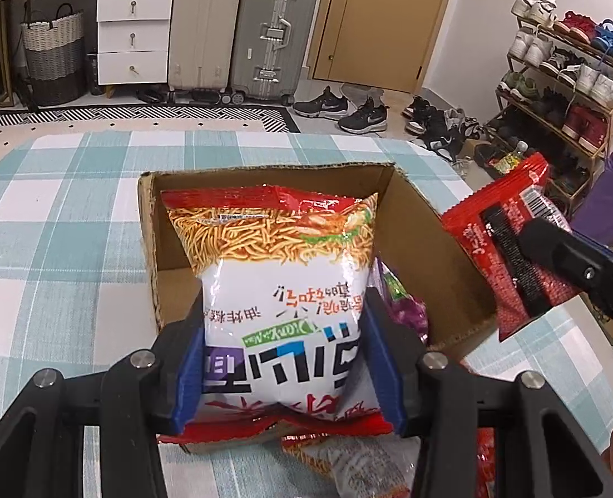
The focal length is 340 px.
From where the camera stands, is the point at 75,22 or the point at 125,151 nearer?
the point at 125,151

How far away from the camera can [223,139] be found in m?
0.556

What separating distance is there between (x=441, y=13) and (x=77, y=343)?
11.586 ft

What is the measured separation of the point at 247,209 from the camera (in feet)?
0.403

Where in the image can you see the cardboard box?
[433, 246]

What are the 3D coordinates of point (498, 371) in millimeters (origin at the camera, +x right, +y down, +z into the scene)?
(234, 156, 355)

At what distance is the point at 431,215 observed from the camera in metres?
0.301

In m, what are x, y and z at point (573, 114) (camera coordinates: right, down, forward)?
(1.602, -0.715, 1.453)

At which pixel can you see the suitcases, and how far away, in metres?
(244,24), 1.478 metres

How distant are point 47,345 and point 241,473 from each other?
0.209m

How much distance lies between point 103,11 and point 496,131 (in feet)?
8.504

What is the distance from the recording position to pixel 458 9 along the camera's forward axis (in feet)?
8.014

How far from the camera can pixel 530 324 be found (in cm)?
41.7

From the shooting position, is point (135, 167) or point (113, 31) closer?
point (135, 167)

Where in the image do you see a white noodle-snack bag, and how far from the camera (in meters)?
[283, 296], 0.108 meters

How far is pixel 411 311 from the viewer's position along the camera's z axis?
293 mm

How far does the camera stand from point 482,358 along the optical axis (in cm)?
36.5

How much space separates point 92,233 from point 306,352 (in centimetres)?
35.4

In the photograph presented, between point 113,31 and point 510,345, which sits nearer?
point 510,345

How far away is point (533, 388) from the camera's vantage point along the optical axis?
70 millimetres
